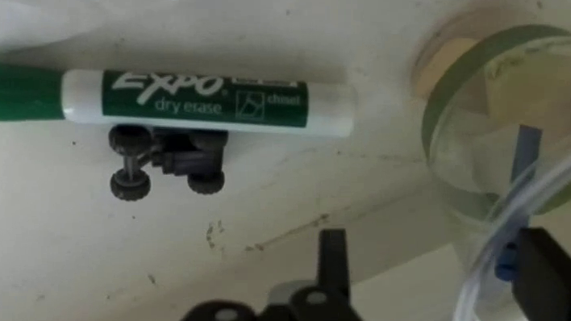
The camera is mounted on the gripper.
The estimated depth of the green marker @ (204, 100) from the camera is 19.2 cm.
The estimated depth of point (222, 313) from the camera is 11.6 cm.
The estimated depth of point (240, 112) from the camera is 19.4 cm.
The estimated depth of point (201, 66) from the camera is 20.3 cm.
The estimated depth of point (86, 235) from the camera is 23.9 cm.
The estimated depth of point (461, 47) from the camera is 20.0 cm.
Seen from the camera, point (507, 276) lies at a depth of 16.1 cm.
